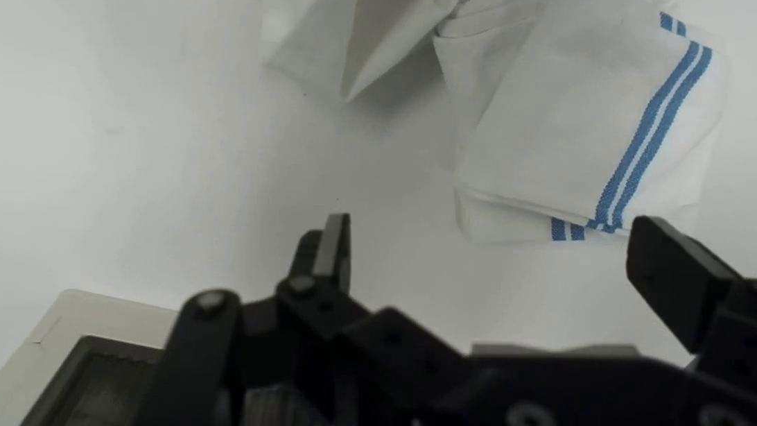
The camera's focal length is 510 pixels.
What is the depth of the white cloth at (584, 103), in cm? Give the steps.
Real size ≈ 18.6 cm
Endpoints: (458, 121), (725, 84)
Size in the image = √((725 - 458)² + (121 - 84)²) = 270 px
Depth = focal length · real size / size in the image = 510 · 18.6 / 270 = 35.1 cm
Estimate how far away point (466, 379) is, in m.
0.081
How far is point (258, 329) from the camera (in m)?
0.108
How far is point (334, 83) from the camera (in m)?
0.323
